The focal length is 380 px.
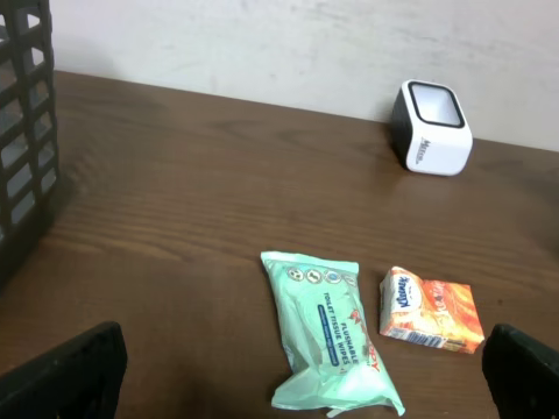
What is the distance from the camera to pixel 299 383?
0.746 ft

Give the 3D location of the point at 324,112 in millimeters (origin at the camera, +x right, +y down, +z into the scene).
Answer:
(73, -156, 606)

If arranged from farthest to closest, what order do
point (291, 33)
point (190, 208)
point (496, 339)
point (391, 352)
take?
1. point (291, 33)
2. point (190, 208)
3. point (391, 352)
4. point (496, 339)

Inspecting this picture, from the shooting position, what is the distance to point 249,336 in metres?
0.273

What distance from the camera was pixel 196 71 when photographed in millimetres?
571

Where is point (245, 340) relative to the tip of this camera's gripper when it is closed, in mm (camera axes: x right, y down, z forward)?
(-29, 59, 175)

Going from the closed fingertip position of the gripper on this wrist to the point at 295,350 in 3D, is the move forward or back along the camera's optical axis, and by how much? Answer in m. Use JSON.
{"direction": "forward", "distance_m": 0.156}

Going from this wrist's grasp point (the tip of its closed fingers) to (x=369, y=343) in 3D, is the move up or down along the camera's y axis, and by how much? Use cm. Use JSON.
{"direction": "down", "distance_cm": 5.8}

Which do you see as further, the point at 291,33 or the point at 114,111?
the point at 291,33

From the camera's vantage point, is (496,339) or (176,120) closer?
(496,339)

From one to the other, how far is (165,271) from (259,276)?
0.245 ft

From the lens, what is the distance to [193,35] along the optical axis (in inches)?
21.27

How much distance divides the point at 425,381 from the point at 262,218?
0.201 metres

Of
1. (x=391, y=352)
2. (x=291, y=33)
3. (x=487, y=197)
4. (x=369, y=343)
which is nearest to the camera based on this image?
(x=369, y=343)

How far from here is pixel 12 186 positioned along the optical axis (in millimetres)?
261

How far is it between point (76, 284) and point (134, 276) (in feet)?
0.130

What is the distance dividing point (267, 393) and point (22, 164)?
221 mm

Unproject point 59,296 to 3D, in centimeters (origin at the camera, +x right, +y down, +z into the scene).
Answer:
(-15.5, 6.2, 27.6)

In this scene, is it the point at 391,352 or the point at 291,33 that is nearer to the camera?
the point at 391,352

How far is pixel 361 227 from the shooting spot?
15.35 inches

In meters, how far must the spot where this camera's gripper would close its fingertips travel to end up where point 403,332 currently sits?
0.206

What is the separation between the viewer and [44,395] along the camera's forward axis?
7.4 centimetres

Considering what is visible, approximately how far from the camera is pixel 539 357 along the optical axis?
0.070m

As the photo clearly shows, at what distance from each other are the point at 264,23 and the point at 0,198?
1.349 feet

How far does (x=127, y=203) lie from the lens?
0.363 metres

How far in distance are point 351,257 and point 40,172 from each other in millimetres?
263

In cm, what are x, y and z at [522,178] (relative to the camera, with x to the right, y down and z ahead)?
(36.1, -4.6, 53.9)
